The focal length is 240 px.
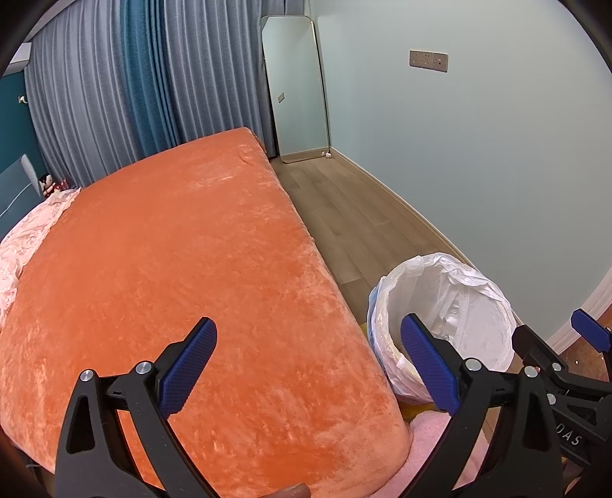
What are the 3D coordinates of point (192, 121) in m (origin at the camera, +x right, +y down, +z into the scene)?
(-0.955, -1.063, 1.584)

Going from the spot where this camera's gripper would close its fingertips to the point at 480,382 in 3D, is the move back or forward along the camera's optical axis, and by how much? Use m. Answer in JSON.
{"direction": "back", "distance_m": 0.077}

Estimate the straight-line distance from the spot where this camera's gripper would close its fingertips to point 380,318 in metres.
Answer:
0.22

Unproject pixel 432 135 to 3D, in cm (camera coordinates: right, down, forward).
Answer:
(61.6, -55.7, 93.9)

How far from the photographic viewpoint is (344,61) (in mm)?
1329

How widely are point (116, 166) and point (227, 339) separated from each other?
2.17m

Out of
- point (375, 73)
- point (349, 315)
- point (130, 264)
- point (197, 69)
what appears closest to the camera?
point (349, 315)

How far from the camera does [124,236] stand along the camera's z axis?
585 mm

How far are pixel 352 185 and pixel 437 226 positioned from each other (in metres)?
0.72

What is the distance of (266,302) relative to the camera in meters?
0.39

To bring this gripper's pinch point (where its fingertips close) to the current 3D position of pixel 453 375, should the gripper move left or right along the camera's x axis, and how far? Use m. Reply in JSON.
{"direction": "right", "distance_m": 0.051}

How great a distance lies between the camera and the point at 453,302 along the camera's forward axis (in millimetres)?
402

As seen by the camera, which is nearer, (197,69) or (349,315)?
(349,315)

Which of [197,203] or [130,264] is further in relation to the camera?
[197,203]

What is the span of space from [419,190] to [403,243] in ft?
1.04

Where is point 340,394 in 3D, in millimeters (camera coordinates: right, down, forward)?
(45, 191, 267)

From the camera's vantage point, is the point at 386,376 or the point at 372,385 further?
the point at 386,376

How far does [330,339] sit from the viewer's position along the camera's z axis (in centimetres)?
33.2

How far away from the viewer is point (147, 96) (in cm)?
126.7

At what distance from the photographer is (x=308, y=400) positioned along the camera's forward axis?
0.26m

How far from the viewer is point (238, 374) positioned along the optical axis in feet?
0.97

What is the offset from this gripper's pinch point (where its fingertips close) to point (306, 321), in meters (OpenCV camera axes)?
(0.000, 0.078, 0.227)

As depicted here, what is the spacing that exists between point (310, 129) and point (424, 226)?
4.661 ft

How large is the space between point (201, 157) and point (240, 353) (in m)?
1.00

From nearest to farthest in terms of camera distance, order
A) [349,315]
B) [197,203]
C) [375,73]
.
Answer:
[349,315], [197,203], [375,73]

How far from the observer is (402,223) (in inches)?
51.15

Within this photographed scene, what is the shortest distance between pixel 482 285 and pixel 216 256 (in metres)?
0.54
